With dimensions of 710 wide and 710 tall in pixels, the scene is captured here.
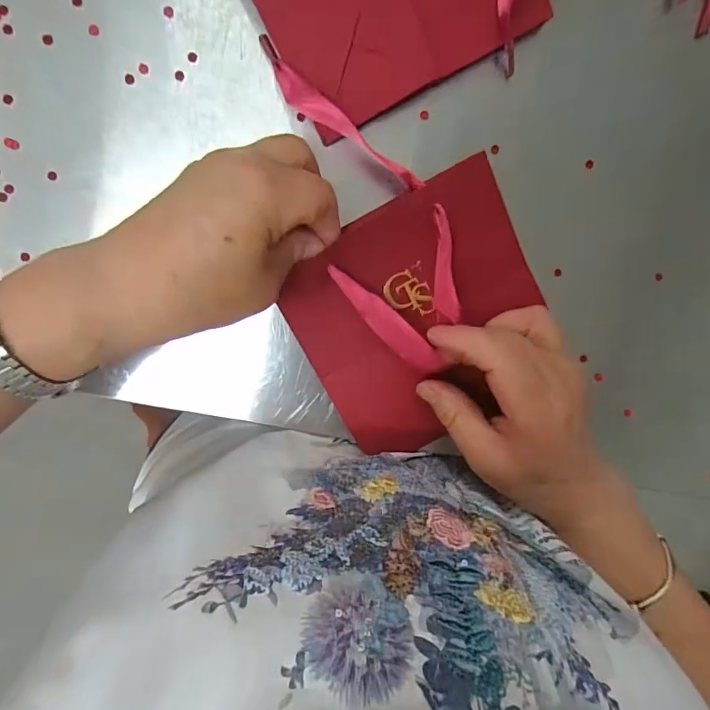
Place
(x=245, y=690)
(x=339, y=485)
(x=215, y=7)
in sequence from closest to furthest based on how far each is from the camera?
1. (x=245, y=690)
2. (x=339, y=485)
3. (x=215, y=7)

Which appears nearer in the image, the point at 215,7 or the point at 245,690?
the point at 245,690

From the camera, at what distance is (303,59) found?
0.778ft

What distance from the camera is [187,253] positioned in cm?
17.9

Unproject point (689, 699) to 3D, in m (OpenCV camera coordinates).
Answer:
(0.118, 0.121, 0.162)

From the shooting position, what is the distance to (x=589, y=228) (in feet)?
1.46

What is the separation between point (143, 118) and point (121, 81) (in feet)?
0.07

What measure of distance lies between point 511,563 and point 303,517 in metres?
0.09

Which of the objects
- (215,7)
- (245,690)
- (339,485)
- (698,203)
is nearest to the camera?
(245,690)

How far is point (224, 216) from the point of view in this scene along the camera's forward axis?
181 millimetres

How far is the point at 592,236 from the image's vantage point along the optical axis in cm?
44.6

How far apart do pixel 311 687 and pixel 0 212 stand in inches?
10.84

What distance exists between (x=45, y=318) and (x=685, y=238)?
46.0cm

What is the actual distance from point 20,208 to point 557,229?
446mm

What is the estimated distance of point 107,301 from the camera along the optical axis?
0.17m

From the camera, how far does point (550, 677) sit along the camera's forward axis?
6.02 inches

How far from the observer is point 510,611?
168 mm

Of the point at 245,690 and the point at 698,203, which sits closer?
the point at 245,690

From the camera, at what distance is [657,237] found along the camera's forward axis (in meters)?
0.41

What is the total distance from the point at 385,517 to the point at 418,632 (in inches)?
2.15

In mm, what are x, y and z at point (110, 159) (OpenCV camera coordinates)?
(-134, -107, 249)

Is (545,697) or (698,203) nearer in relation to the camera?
(545,697)

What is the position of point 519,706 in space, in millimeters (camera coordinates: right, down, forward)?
(52, 112, 146)
